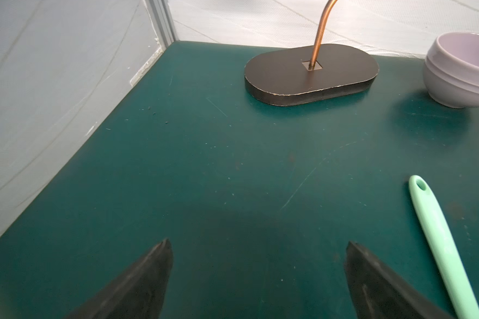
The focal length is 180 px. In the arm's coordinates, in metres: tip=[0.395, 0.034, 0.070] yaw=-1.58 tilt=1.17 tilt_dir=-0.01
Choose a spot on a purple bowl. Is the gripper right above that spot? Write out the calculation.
Purple bowl: at (472, 69)
Going straight down, the gripper lands at: (257, 273)
Offset right in the picture ≈ 0.240 m
Offset up in the picture ≈ 0.174 m
Picture right, in the arm's axes = (cos(yaw), sin(yaw)) = (cos(-1.58), sin(-1.58)) = (-0.009, -1.000)
Picture up, in the arm's axes = (-sin(yaw), cos(yaw)) = (1.000, -0.009)
Move = offset right × picture right + offset up × picture up = 0.240 × (-0.009, -1.000) + 0.174 × (1.000, -0.009) = (0.172, -0.242) m
New position = tip + move = (0.395, 0.034) + (0.172, -0.242) = (0.567, -0.208) m
Length of the move = √(0.172² + (-0.242)²) = 0.297 m
Lined up (within 0.02 m)? 0.297 ≥ 0.02, so no
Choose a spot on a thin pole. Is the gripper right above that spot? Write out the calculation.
Thin pole: at (322, 25)
Going straight down, the gripper lands at: (257, 273)
Offset right in the picture ≈ 0.085 m
Offset up in the picture ≈ 0.253 m
Picture right, in the arm's axes = (cos(yaw), sin(yaw)) = (cos(-1.58), sin(-1.58)) = (-0.009, -1.000)
Picture up, in the arm's axes = (-sin(yaw), cos(yaw)) = (1.000, -0.009)
Move = offset right × picture right + offset up × picture up = 0.085 × (-0.009, -1.000) + 0.253 × (1.000, -0.009) = (0.252, -0.087) m
New position = tip + move = (0.395, 0.034) + (0.252, -0.087) = (0.647, -0.053) m
Length of the move = √(0.252² + (-0.087)²) = 0.267 m
Lined up (within 0.02 m)? 0.267 ≥ 0.02, so no
